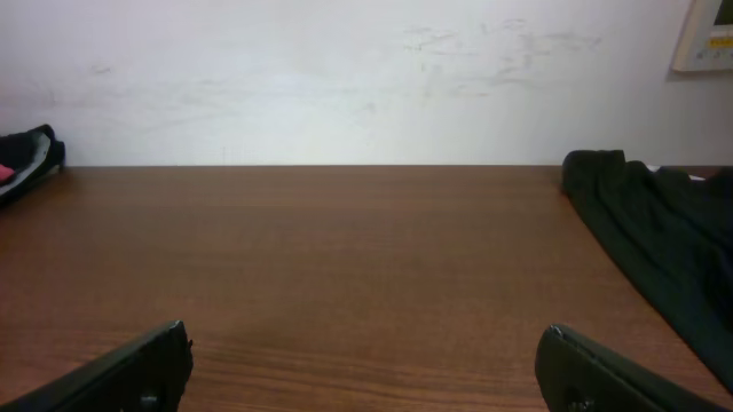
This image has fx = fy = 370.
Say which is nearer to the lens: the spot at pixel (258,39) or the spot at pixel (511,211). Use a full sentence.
The spot at pixel (258,39) and the spot at pixel (511,211) differ in depth, and the closer of them is the spot at pixel (511,211).
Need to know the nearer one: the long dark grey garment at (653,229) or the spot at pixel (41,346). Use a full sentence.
Of the spot at pixel (41,346) and the long dark grey garment at (653,229), the one nearer the lens is the spot at pixel (41,346).
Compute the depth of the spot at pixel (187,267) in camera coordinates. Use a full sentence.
Measured from the camera, the spot at pixel (187,267) is 41.5 cm away.
